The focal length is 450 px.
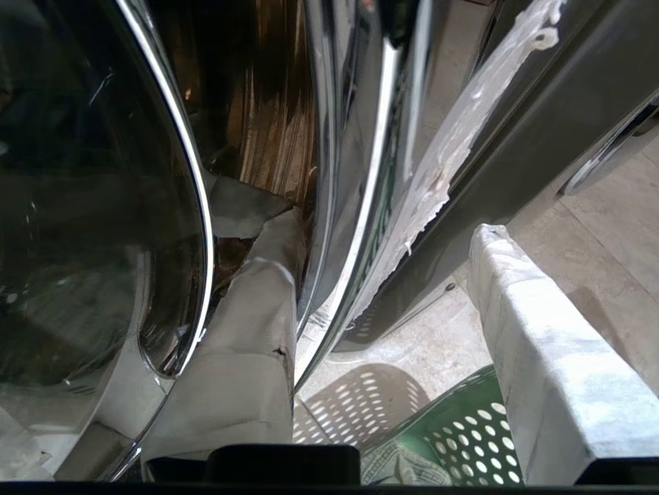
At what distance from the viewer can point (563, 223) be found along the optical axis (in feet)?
2.809

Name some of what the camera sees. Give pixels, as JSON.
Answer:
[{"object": "basket", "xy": [462, 439]}]

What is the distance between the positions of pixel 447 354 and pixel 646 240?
1.771ft

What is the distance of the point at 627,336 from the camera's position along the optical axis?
76.8cm

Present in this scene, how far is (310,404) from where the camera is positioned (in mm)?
620

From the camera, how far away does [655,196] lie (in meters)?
0.948

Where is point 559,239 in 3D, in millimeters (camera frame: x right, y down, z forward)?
(442, -15, 836)

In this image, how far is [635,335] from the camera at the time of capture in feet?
2.536

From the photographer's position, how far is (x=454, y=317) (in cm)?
72.0

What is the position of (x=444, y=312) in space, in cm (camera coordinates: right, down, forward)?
(18.8, 10.7, 72.2)

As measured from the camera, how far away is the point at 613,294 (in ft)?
2.640

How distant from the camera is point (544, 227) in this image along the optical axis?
0.846 meters
